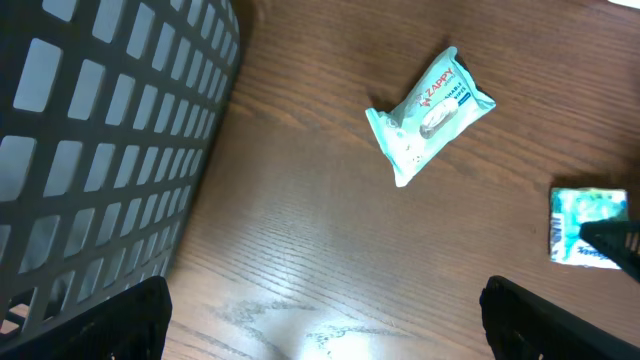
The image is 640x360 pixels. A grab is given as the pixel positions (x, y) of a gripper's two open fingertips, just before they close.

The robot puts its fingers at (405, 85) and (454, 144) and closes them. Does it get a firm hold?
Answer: Yes

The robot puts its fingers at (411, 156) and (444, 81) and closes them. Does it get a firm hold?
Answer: No

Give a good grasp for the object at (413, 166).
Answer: [[398, 88], [454, 150]]

